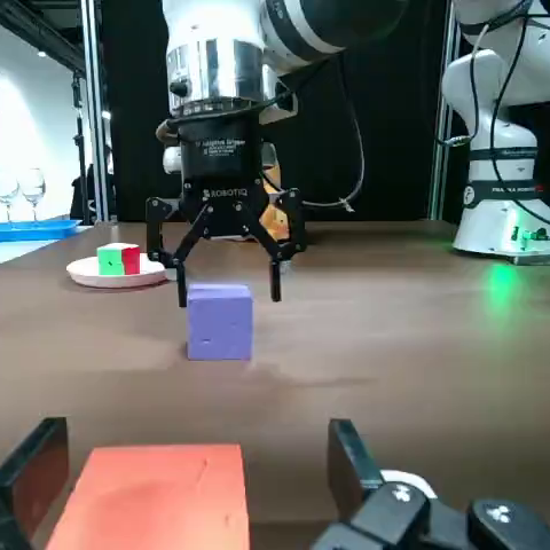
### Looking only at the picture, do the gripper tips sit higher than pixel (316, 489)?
yes

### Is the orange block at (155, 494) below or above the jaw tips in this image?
below

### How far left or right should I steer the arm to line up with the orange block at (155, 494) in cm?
1.6 centimeters left

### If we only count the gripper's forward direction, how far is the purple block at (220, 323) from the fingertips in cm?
25.3 centimeters

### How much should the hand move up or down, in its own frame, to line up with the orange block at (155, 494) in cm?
2.5 centimeters down

